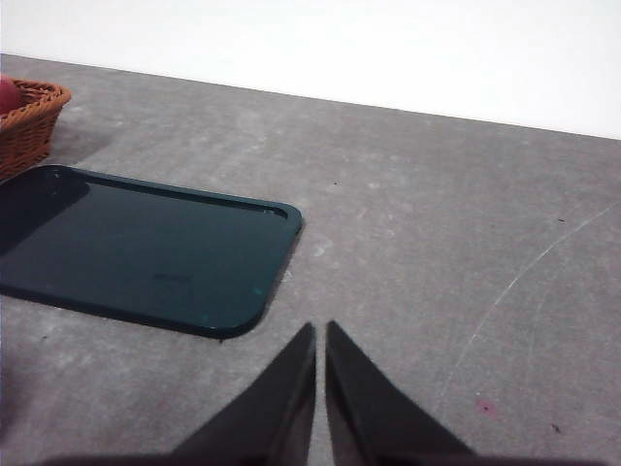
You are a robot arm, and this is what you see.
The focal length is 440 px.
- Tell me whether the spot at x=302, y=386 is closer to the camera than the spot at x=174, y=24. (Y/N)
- Y
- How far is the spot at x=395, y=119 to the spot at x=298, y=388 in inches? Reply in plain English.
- Looks like 23.9 inches.
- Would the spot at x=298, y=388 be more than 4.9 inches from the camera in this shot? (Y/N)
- N
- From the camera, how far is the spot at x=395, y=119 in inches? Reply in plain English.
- Approximately 25.5 inches.
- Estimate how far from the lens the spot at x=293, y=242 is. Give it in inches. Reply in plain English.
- Approximately 14.3 inches.
